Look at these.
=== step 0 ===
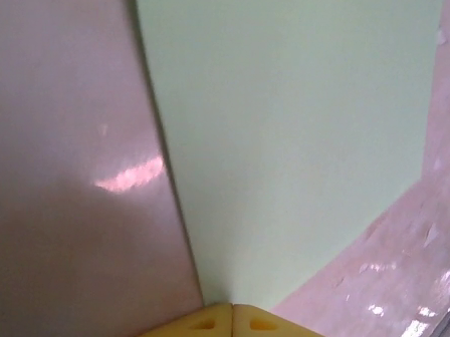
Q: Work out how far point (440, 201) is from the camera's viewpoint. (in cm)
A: 17.7 cm
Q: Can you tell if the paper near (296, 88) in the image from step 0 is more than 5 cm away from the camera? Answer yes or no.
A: yes
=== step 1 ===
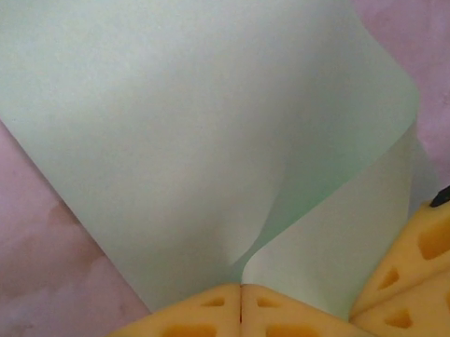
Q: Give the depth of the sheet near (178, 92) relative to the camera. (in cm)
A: 9.1 cm
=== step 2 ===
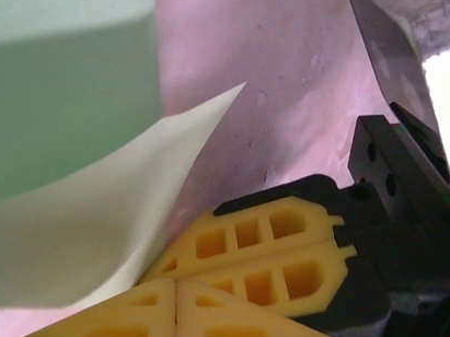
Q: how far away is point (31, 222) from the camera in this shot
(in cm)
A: 9.2 cm
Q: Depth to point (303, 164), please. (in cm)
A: 22.4 cm
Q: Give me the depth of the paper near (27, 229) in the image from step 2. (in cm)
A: 9.1 cm
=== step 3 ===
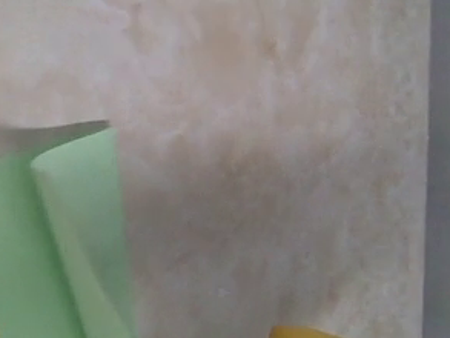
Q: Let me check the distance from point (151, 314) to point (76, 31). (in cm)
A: 14.1 cm
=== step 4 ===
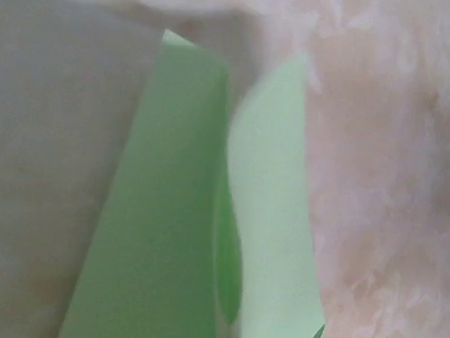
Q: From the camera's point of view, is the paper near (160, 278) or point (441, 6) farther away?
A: point (441, 6)
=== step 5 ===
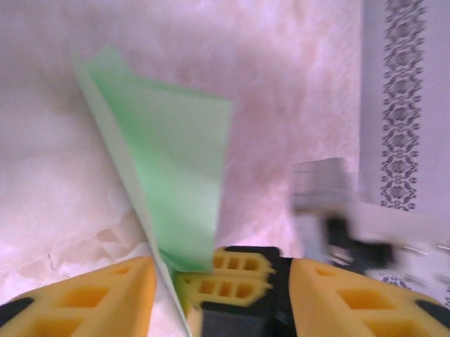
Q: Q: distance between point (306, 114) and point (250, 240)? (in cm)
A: 19.3 cm
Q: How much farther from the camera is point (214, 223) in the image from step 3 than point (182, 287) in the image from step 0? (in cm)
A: 26.2 cm
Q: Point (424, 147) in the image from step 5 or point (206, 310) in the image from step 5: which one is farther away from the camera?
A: point (424, 147) in the image from step 5
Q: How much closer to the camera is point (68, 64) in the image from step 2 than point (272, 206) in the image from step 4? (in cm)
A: 5.4 cm
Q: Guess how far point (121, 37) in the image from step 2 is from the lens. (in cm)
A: 9.9 cm
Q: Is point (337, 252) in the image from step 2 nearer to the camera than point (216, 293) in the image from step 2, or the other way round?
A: point (216, 293) in the image from step 2
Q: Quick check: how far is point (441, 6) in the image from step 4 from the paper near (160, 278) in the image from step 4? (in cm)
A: 17.5 cm
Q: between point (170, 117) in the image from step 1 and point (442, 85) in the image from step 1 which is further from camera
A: point (442, 85) in the image from step 1
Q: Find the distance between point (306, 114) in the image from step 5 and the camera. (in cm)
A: 36.9 cm
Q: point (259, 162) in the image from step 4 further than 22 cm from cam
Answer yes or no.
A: no
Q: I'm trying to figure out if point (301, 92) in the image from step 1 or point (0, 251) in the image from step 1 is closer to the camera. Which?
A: point (0, 251) in the image from step 1
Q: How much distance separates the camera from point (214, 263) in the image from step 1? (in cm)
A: 9.3 cm
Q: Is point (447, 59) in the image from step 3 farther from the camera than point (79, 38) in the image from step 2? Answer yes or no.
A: yes
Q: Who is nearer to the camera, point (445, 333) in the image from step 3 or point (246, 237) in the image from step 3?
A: point (246, 237) in the image from step 3
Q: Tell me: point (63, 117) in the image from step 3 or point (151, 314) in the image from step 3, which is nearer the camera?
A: point (63, 117) in the image from step 3
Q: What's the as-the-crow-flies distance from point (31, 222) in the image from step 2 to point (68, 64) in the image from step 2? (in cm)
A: 3.6 cm
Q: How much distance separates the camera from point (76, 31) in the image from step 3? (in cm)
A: 24.1 cm
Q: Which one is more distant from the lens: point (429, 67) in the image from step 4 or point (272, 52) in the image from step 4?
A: point (429, 67) in the image from step 4
